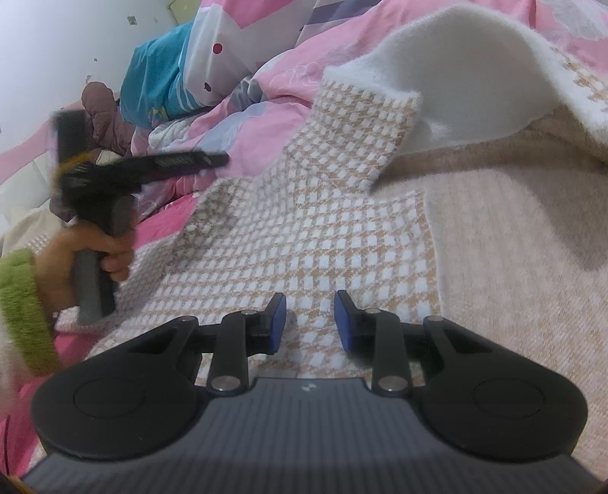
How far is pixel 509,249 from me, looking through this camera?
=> ~4.9 in
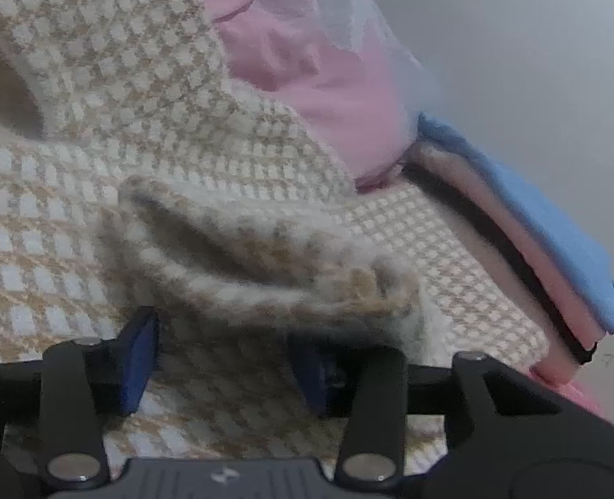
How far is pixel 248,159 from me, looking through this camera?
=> ~10.3 in
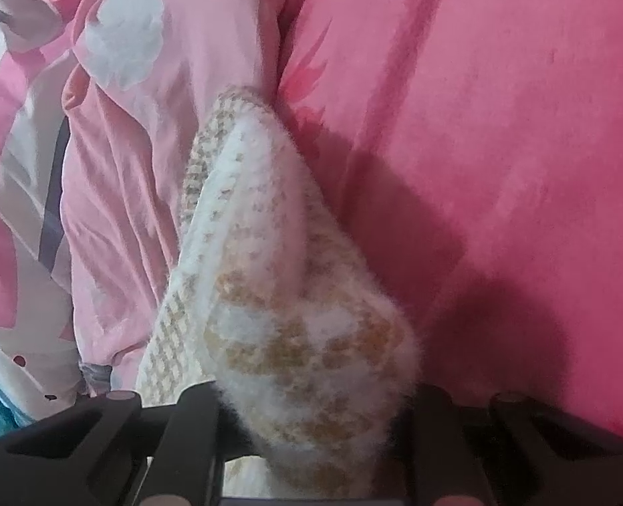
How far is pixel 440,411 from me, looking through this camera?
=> ~3.3 in
